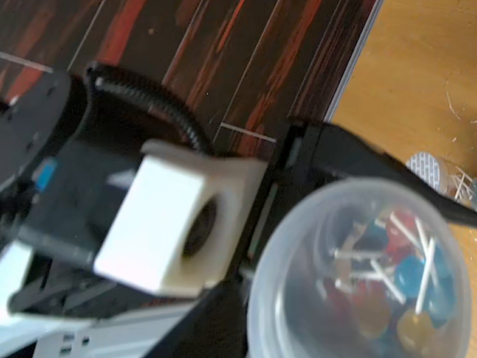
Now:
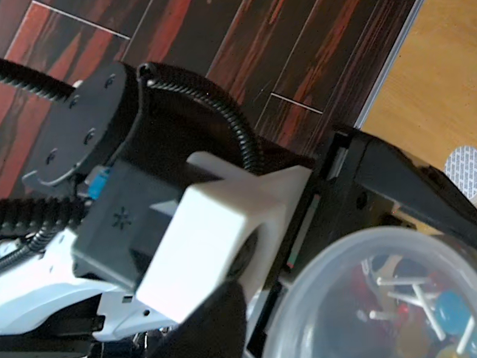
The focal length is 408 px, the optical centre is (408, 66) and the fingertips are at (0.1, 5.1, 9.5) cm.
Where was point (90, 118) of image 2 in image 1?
[31, 127]
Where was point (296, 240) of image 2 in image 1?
[256, 227]
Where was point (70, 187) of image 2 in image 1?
[12, 192]
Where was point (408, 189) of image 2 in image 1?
[365, 171]
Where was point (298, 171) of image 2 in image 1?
[254, 163]
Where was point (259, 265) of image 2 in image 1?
[219, 242]
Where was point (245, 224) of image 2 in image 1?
[203, 187]
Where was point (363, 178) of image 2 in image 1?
[319, 161]
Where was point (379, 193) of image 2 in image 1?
[336, 173]
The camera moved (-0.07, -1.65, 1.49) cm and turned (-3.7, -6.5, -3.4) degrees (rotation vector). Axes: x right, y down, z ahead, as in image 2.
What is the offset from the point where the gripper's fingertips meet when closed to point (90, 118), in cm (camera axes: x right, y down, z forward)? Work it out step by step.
Same point in image 1: (31, 127)
Lens distortion: small
With the camera's turn undone = (31, 127) rotated by (3.7, 6.5, 3.4) degrees = (109, 77)
Disparity in y = 77 - 118 = -41 px
Pixels from centre = 77 - 66 = 11 px
Depth = (focal length · move down - pixels from centre · move ahead) / disparity = (408 · (-1.65) - 11 · 1.49) / (-41) = (-673.2 - 16.39) / (-41) = -689.59 / (-41) = 16.8 cm
Right of the camera ≈ -13.2 cm
Down from the camera ≈ 2.0 cm
Offset = (right, down, depth) - fingertips = (-13.2, 2.0, 16.8) - (0.1, 5.1, 9.5) = (-13.3, -3.1, 7.3) cm
Between the fingers? no
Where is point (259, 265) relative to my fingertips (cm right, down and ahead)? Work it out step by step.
Same point in image 1: (219, 242)
Lens distortion: small
With the camera's turn undone = (219, 242) rotated by (3.7, 6.5, 3.4) degrees = (268, 195)
Disparity in y = 195 - 265 = -70 px
Pixels from centre = 195 - 66 = 129 px
Depth = (focal length · move down - pixels from centre · move ahead) / disparity = (408 · (-1.65) - 129 · 1.49) / (-70) = (-673.2 - 192.21) / (-70) = -865.41 / (-70) = 12.4 cm
Right of the camera ≈ -4.5 cm
Down from the camera ≈ 5.6 cm
Offset = (right, down, depth) - fingertips = (-4.5, 5.6, 12.4) - (0.1, 5.1, 9.5) = (-4.6, 0.5, 2.9) cm
Between the fingers? no
